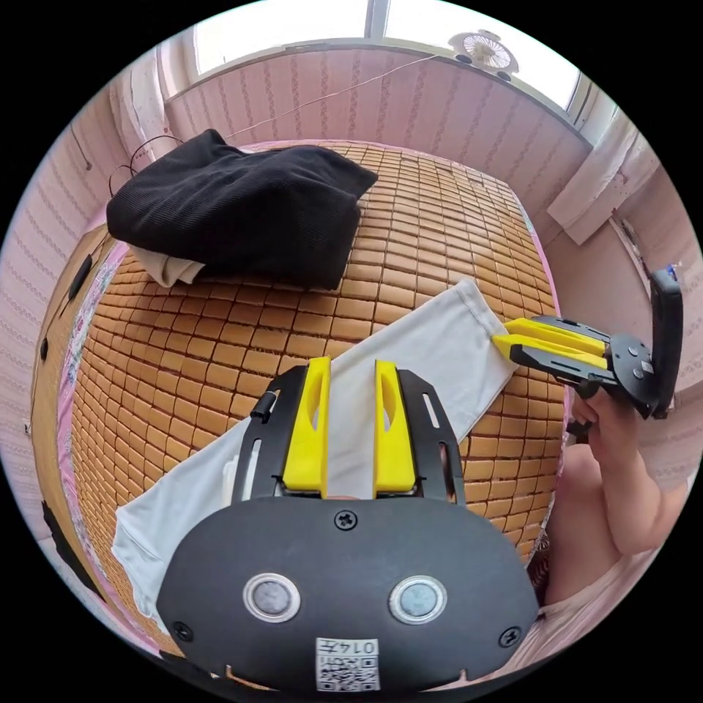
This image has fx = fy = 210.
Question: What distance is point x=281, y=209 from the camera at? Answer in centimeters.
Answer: It's 16.1 cm away.

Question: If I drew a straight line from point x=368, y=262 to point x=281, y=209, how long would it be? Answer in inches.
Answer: About 4.8 in, straight-line.

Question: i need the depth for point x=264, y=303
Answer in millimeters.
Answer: I'd estimate 223 mm.

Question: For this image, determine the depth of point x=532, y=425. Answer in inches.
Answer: Estimated at 7.5 in.

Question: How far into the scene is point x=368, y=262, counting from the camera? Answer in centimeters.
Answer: 24.3 cm, roughly.

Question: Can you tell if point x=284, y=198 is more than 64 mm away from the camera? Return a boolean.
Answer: true

